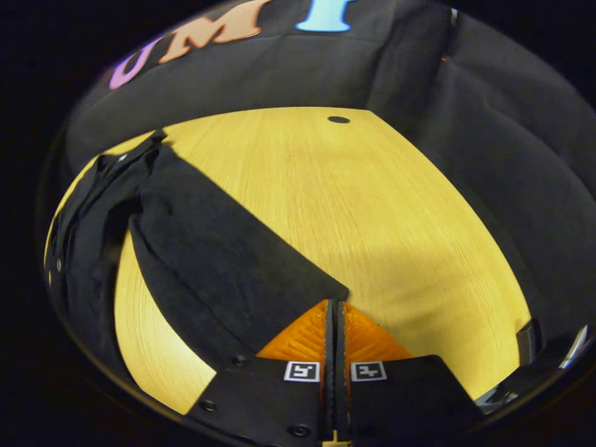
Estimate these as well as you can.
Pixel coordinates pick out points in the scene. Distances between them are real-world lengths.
the point at <437, 331> ↔ the point at <236, 219> distance: 221mm
farther from lens, the point at <359, 256> or the point at <408, 97>: the point at <408, 97>
proximity winner the point at <236, 219> vs the point at <437, 331>: the point at <437, 331>
the point at <236, 222> distance to camera: 197mm
distance from camera to the point at <296, 290>: 149mm
the point at <300, 264> depth estimate: 166mm
the point at <300, 264> → the point at <296, 290> length: 26mm
